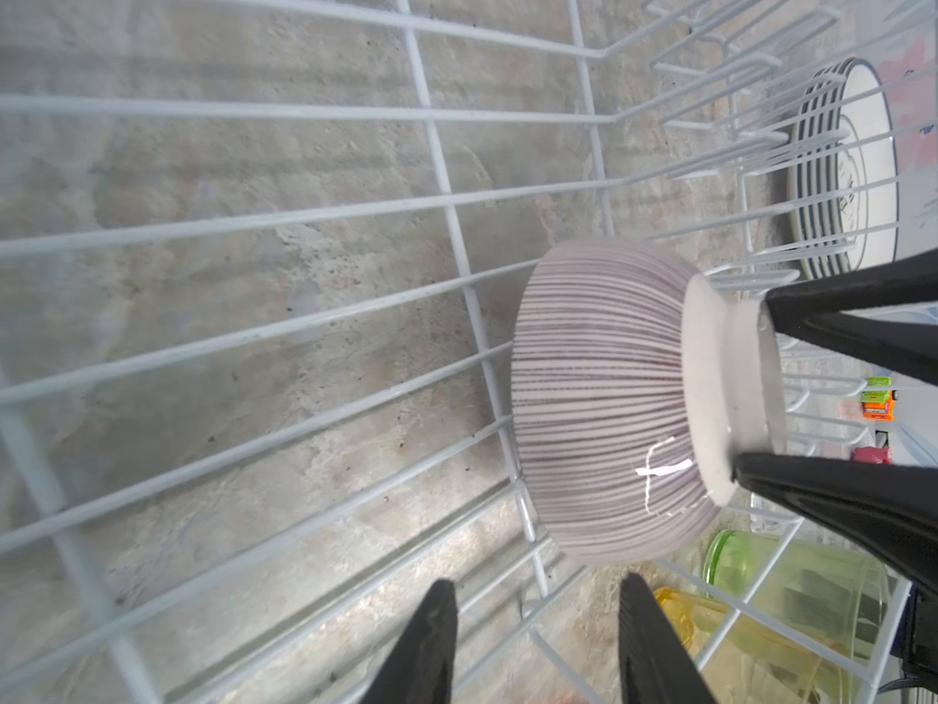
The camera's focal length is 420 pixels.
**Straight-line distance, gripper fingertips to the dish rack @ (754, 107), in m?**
0.387 m

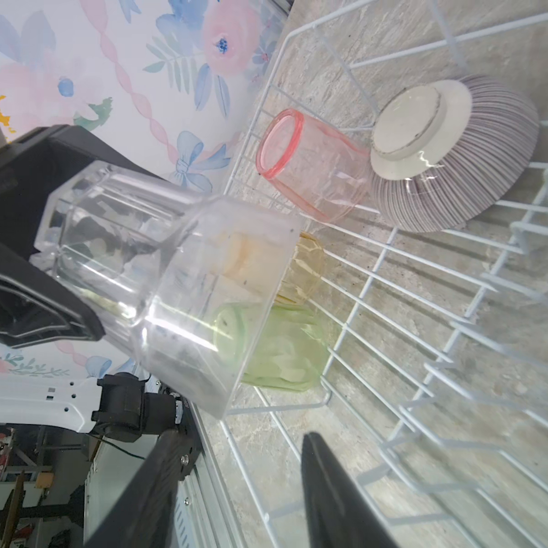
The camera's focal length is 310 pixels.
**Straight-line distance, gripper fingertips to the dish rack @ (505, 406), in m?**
0.198 m

